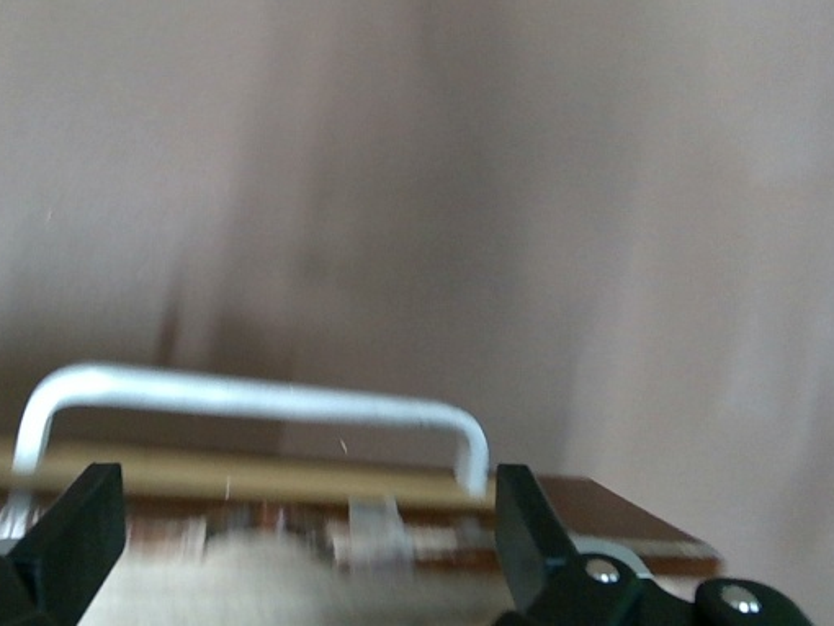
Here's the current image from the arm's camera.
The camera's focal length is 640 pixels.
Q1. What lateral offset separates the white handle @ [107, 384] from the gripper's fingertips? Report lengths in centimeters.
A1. 8.8cm left, roughly.

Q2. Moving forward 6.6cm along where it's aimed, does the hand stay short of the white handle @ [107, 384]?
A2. Yes.

